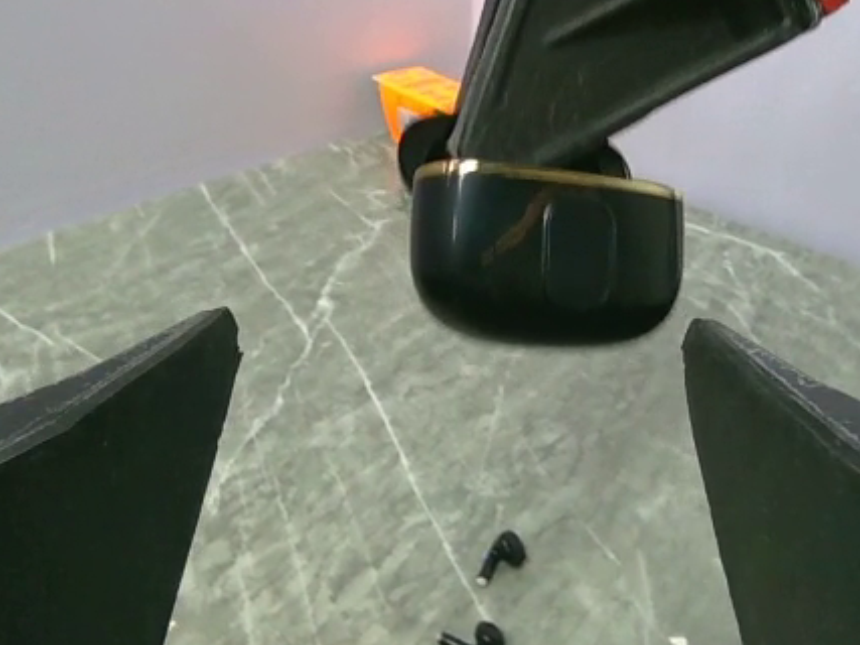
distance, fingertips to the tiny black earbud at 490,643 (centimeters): 27
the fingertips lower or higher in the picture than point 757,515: higher
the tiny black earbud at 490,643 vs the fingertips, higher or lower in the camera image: lower
